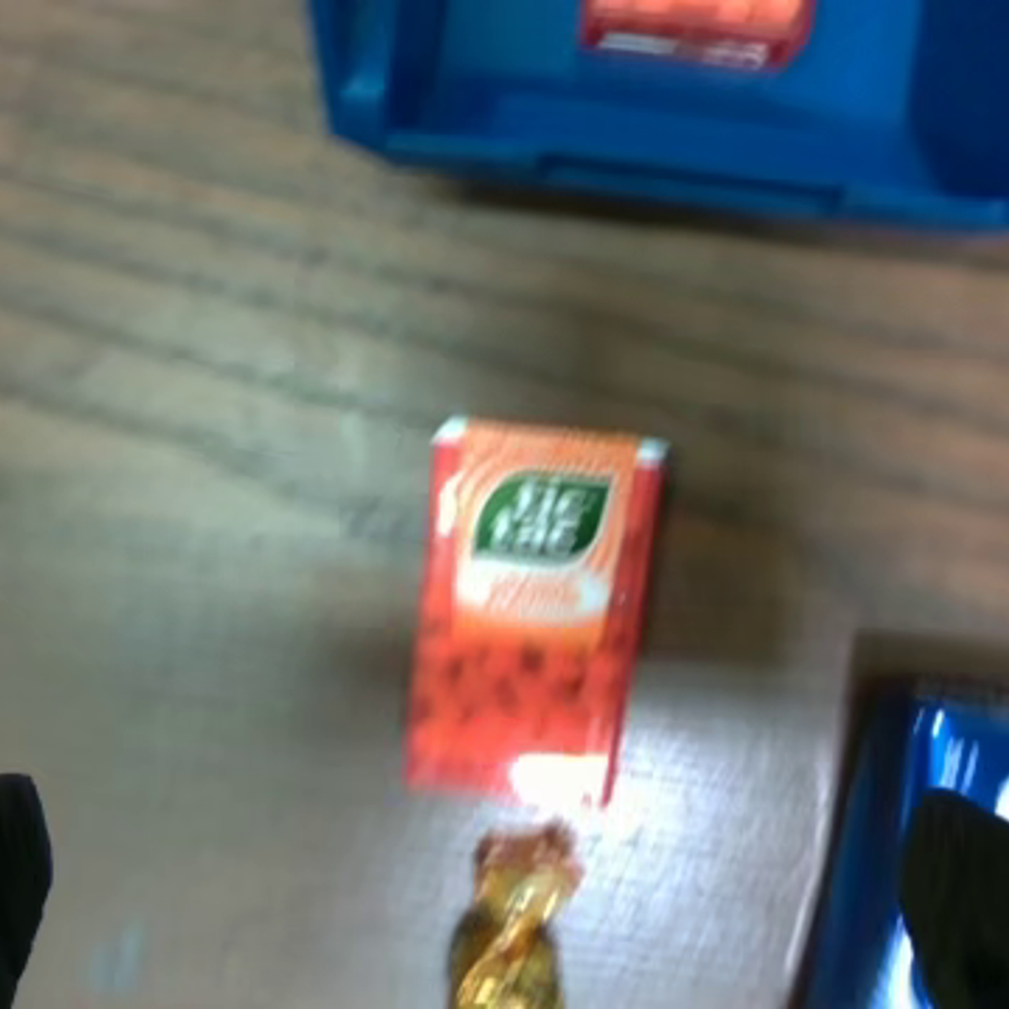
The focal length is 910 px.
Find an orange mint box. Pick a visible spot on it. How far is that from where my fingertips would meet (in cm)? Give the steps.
Where the fingertips would meet: pixel (457, 843), depth ≈ 9.6 cm
Orange mint box: pixel (545, 491), depth ≈ 15.0 cm
Forward = object depth − fingertip depth = 15.0 − 9.6 = 5.4 cm
Right of the fingertips ≈ 1.5 cm
Down from the fingertips ≈ -3.8 cm
Straight-line distance = √(forward² + right² + down²) = √(5.4² + 1.5² + (-3.8)²) = 6.8 cm
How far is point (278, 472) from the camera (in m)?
0.167
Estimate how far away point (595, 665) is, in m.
0.154
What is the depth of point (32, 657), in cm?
17.2
